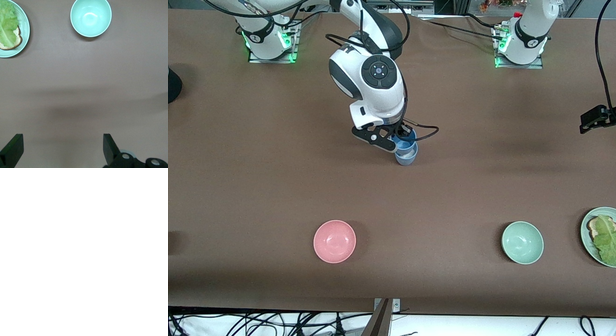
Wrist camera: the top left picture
To grab the green bowl at (91, 17), do I steer left or right?
=> right
how much further forward from the gripper tips to the green bowl at (91, 17)
Answer in centimeters.
=> 34.4
